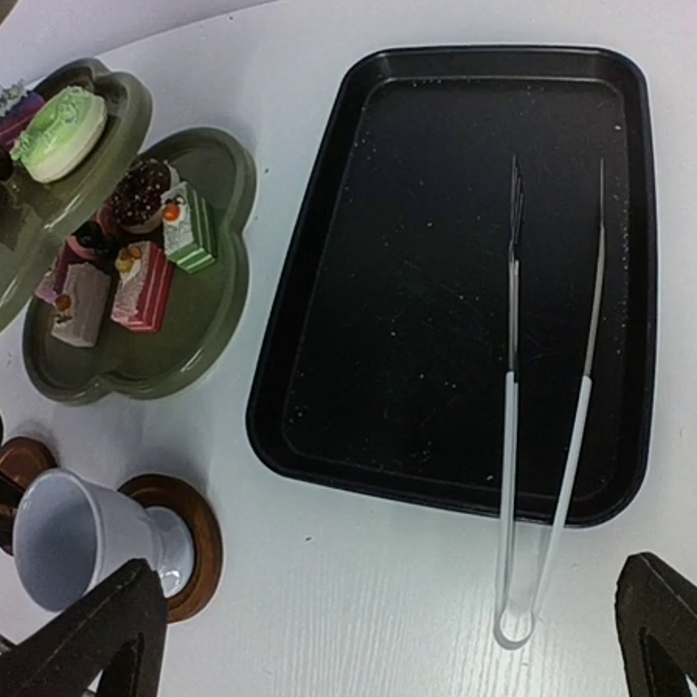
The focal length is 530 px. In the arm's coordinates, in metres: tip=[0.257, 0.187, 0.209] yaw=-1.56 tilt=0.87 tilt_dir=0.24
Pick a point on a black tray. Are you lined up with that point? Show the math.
Black tray: pixel (379, 395)
Where the gripper would land if it went straight down: (490, 547)
Error right in the image ≈ -0.065 m
Error up in the image ≈ 0.097 m
Image right, in the arm's axes = (cos(yaw), sin(yaw)) = (cos(-1.56), sin(-1.56)) = (0.011, -1.000)
Image up, in the arm's axes = (-sin(yaw), cos(yaw)) = (1.000, 0.011)
Move = error right × image right + error up × image up = -0.065 × (0.011, -1.000) + 0.097 × (1.000, 0.011) = (0.096, 0.066) m
Target = tip + move = (0.257, 0.187) + (0.096, 0.066) = (0.353, 0.253) m
Length of the move = √(0.096² + 0.066²) = 0.116 m
Lined up (within 0.02 m)? 0.116 ≥ 0.02, so no
